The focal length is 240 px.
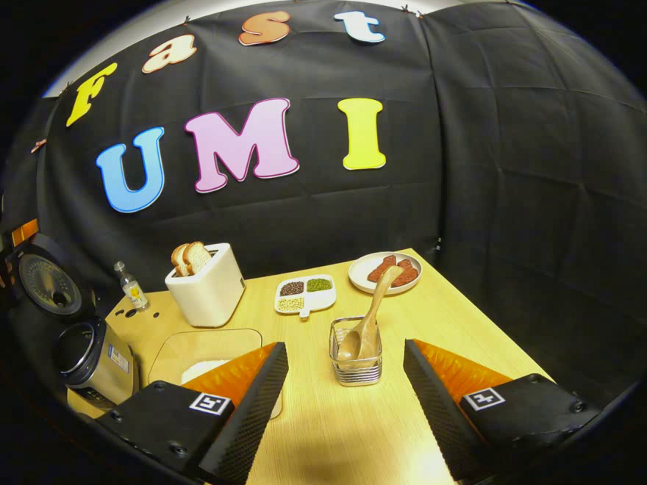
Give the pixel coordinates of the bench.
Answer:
(341, 442)

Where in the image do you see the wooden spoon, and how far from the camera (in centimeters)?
[368,317], 32.4 centimeters

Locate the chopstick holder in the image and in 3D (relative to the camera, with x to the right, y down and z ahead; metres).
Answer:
(356, 354), at (0.047, 0.195, 0.320)

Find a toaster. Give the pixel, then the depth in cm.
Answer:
(206, 292), 47.3 cm

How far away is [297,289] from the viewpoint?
0.618 meters

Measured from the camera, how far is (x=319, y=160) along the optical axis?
742mm

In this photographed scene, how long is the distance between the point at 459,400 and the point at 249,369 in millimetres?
101

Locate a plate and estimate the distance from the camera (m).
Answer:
[360, 274], 0.642 m

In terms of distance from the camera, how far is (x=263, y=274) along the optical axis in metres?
0.830

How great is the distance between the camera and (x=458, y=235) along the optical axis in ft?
2.817

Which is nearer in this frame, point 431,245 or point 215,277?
point 215,277

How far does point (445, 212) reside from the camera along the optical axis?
891mm

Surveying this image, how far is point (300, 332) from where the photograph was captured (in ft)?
1.523

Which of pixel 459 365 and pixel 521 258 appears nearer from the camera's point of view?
pixel 459 365

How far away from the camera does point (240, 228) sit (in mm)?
757

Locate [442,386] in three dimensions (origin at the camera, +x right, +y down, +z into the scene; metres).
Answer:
(0.051, 0.072, 0.075)

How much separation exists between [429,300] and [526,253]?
1.587ft

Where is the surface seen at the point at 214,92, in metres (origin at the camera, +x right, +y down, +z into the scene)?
(-0.380, -0.563, 0.570)

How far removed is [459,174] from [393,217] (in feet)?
1.125

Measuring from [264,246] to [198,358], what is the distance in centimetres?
50.1

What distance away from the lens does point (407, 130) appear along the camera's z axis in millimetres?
764

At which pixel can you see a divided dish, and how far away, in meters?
(306, 294), 0.587 meters

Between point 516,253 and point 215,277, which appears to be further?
point 516,253
